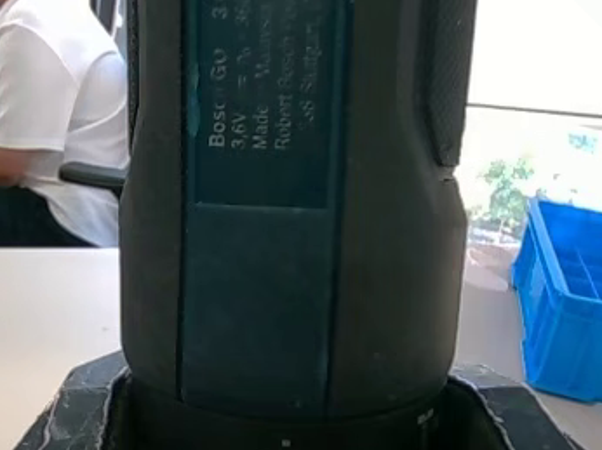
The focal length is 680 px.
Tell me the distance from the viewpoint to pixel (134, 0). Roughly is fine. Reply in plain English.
About 3 inches.
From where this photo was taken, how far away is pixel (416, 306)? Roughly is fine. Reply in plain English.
3 inches, roughly.
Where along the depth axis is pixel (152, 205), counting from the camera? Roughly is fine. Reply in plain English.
I'd say 3 inches.
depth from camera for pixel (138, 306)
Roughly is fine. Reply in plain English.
Somewhere near 3 inches.
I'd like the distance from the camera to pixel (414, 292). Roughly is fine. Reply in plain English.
Close to 3 inches.
